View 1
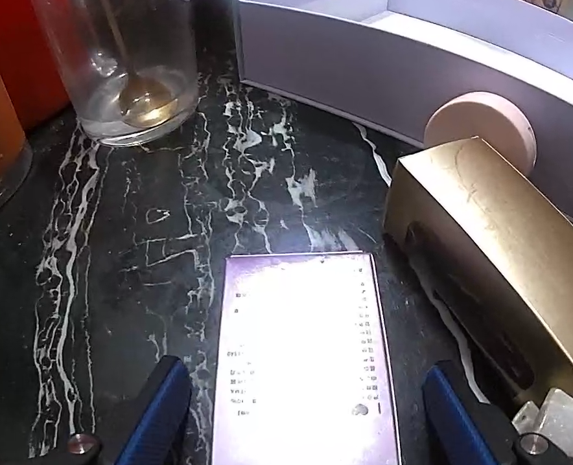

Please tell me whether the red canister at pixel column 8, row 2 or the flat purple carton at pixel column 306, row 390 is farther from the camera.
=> The red canister.
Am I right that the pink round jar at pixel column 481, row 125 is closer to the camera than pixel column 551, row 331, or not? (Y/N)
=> N.
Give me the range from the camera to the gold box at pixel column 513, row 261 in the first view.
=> 0.102m.
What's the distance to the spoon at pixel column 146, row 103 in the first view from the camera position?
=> 0.186m.
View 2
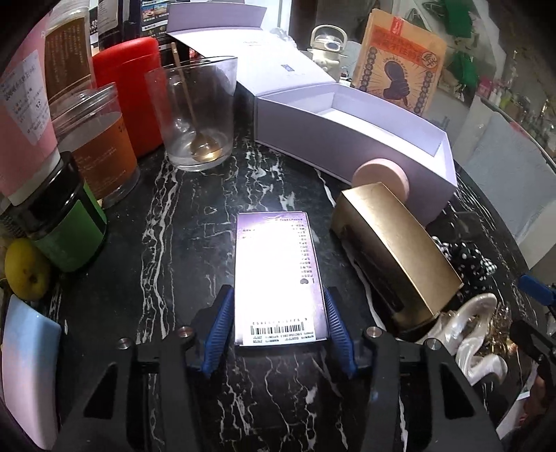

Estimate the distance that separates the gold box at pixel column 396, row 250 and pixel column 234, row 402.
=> 0.124m.
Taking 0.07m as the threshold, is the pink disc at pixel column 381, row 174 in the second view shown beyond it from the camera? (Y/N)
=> Y.
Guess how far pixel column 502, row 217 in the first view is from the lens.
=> 0.113m.
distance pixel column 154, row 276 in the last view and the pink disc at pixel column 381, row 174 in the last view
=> 0.187m.
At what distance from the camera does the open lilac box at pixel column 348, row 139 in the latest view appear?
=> 0.174m.
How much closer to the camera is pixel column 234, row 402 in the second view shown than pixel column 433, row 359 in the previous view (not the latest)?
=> 0.035m.
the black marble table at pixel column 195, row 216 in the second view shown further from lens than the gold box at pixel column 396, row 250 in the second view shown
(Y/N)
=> Y.
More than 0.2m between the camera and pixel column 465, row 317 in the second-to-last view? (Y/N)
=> N.
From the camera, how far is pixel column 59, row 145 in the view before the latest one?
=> 0.213m.
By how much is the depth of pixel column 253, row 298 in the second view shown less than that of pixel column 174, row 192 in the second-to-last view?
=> 0.071m.
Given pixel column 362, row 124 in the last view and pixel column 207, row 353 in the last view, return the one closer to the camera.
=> Pixel column 207, row 353 in the last view.
